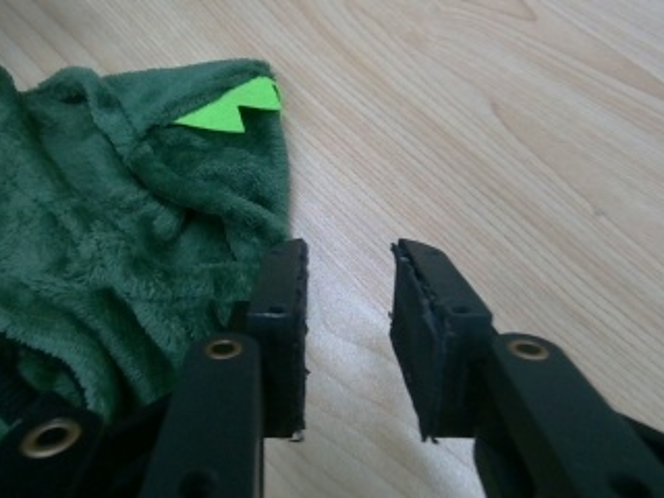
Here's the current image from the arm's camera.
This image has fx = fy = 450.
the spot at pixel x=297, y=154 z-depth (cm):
17.5
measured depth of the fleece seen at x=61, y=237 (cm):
14.1
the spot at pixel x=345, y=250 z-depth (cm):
15.8
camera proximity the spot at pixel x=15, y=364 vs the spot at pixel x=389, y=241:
spot at pixel x=15, y=364
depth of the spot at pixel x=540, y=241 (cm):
15.8
